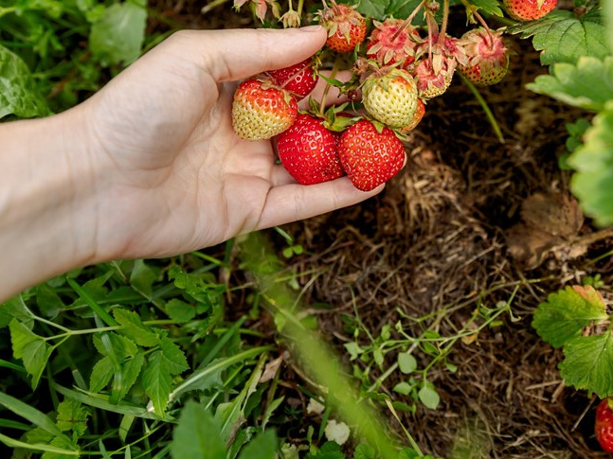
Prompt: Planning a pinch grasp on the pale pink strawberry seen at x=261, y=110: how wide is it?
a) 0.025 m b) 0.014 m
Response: a)

